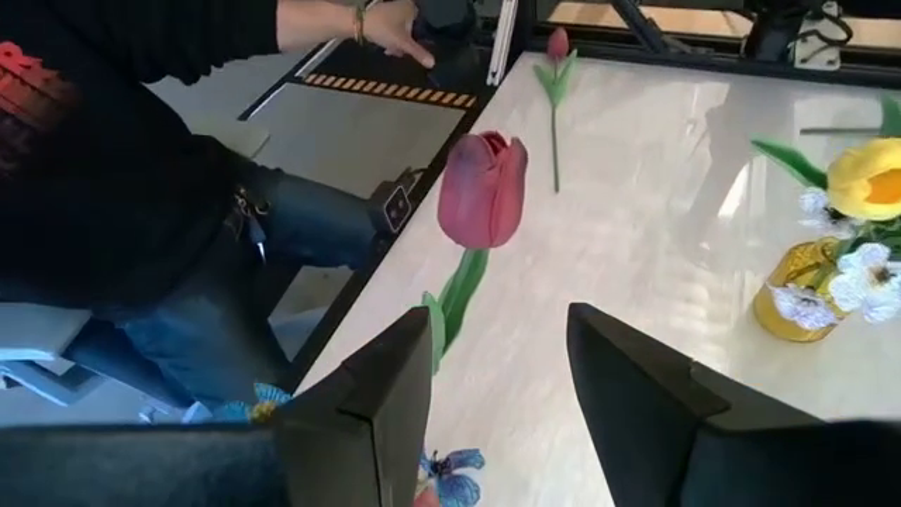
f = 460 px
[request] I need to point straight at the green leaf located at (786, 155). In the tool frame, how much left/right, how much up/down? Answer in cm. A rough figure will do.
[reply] 16 centimeters right, 2 centimeters up
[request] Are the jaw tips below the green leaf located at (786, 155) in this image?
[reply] yes
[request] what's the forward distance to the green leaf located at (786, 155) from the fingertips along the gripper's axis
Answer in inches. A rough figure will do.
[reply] 6 inches
